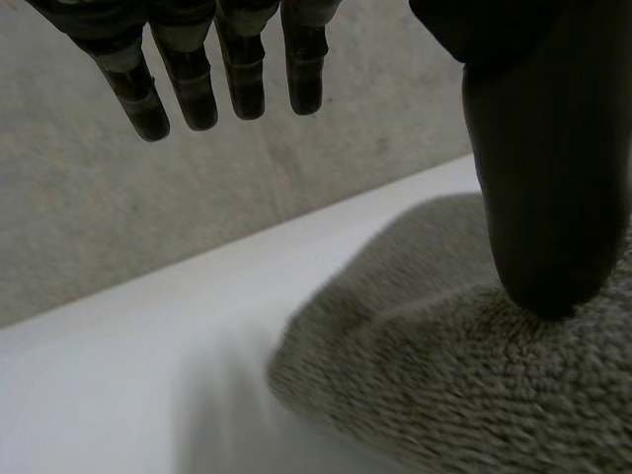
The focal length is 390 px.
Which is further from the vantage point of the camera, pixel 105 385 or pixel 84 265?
pixel 84 265

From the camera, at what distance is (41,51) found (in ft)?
1.613

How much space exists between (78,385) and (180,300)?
0.460ft

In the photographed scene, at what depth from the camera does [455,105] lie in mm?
736

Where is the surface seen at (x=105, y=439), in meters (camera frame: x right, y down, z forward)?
(-0.146, 0.138, 0.265)

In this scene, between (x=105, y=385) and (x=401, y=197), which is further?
(x=401, y=197)

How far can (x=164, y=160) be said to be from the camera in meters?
0.567

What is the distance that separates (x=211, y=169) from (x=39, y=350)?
1.054ft

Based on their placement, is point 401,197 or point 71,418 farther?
point 401,197

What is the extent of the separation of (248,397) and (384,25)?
24.77 inches

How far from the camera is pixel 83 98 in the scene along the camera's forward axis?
51.7cm

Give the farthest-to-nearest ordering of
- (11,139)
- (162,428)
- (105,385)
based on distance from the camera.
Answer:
(11,139) → (105,385) → (162,428)

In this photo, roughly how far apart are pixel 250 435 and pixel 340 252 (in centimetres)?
25.5

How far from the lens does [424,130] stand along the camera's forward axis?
0.719 metres

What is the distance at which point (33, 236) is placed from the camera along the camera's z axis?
52.5cm

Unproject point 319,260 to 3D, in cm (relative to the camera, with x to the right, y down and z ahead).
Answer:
(0.3, 2.3, 45.8)

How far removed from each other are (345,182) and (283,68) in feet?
0.687

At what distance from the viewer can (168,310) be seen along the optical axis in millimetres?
438

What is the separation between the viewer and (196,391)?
29.1cm

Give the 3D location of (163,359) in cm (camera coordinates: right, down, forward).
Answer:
(-13.5, 10.5, 34.0)

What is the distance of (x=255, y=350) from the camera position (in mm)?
321

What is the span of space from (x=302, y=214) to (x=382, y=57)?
30.3cm

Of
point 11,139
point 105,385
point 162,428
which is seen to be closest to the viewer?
point 162,428
